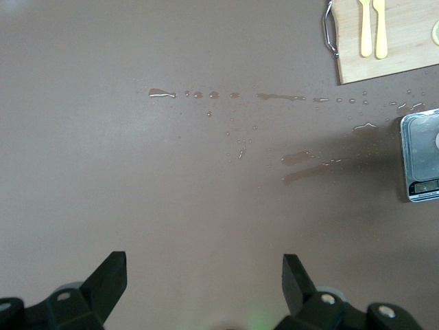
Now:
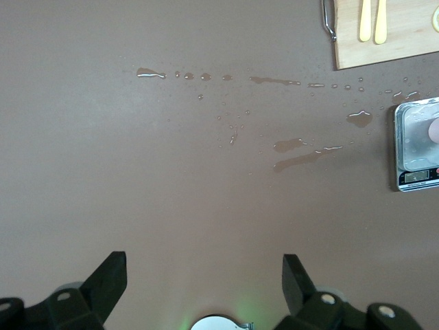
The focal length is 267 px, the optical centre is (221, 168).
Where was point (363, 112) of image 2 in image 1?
[368, 124]
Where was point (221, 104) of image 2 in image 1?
[229, 121]
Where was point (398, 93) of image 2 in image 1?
[403, 105]
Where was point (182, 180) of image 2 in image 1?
[193, 194]
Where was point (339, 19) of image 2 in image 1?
[341, 37]
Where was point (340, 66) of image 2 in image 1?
[344, 81]
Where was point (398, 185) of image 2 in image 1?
[409, 196]
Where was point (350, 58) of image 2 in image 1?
[353, 72]
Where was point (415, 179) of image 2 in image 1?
[425, 189]
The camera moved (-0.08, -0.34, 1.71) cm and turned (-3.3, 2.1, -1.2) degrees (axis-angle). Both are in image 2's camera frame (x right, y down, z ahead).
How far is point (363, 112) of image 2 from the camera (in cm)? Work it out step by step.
Match in image 1: (368, 124)
Lens distortion: small
With the camera's turn undone = (368, 124) rotated by (3.3, -2.1, 1.2) degrees = (358, 112)
Disparity in x = 358 − 363 = -5 px, too small to triangulate
Estimated depth ≈ 59.3 cm
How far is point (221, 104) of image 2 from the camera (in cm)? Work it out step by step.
Match in image 1: (229, 121)
Lens distortion: small
With the camera's turn undone = (229, 121) rotated by (3.3, -2.1, 1.2) degrees = (220, 105)
Disparity in x = 220 − 221 = -1 px, too small to triangulate
Estimated depth ≈ 59.1 cm
